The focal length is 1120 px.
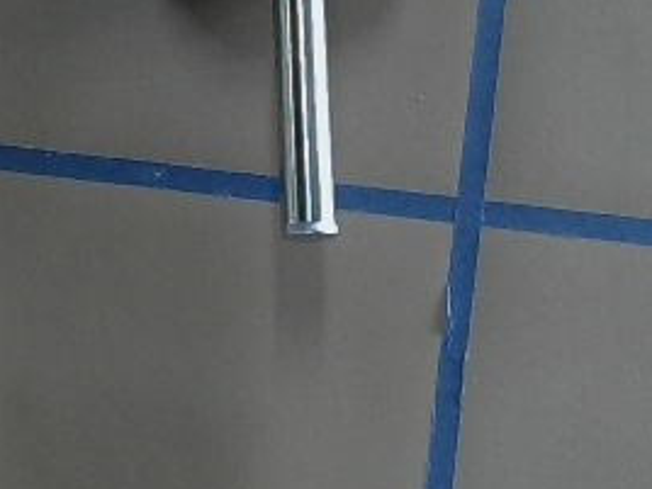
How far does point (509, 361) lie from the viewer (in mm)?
425

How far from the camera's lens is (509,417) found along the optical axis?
1.393ft

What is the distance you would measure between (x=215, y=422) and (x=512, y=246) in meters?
0.129

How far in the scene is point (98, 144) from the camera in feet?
1.399

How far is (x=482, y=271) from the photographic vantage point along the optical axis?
1.398 feet

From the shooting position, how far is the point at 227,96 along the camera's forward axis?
1.401ft

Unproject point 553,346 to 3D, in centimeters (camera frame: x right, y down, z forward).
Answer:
(8.4, 3.8, 42.5)

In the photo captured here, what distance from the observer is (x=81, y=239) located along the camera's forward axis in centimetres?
42.6

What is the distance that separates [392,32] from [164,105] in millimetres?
92

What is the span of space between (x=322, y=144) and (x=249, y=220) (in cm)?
6.4

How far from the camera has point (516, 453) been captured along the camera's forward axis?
42.4 cm

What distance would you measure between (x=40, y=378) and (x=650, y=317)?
0.229 m

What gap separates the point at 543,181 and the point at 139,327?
0.531 ft

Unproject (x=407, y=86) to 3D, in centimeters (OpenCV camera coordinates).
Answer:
(3.1, -6.0, 42.7)

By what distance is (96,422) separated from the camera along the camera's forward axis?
0.424m

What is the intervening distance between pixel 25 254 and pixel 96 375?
0.053m

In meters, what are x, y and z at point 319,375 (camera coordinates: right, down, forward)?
(-0.002, 0.049, 0.425)

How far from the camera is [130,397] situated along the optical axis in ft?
1.392
